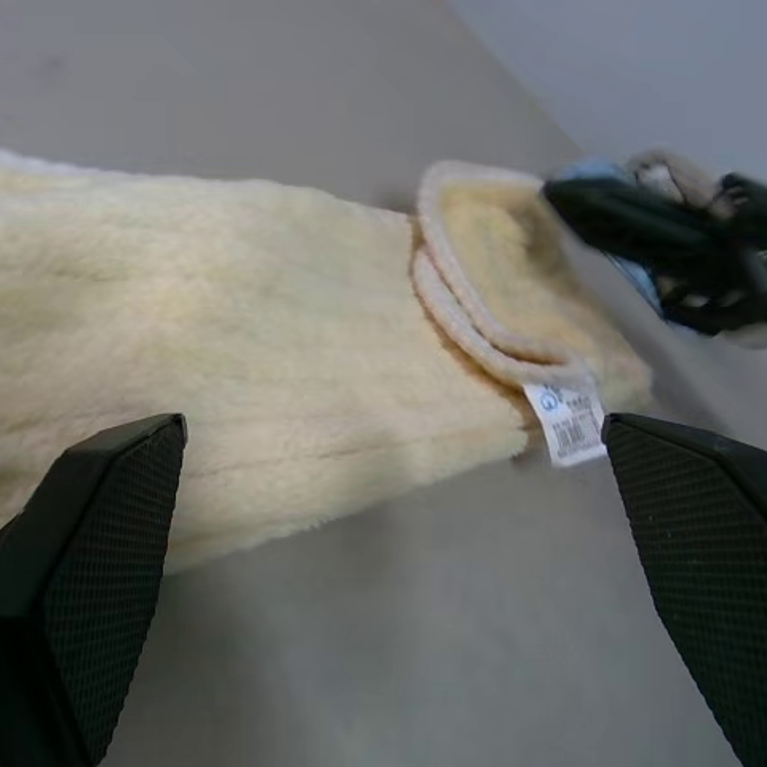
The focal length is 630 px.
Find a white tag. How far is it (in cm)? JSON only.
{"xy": [569, 414], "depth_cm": 23.9}
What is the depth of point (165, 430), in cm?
9.7
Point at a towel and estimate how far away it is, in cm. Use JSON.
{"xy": [18, 304], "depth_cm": 13.4}
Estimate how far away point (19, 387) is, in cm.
12.4
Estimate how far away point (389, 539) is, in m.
0.176
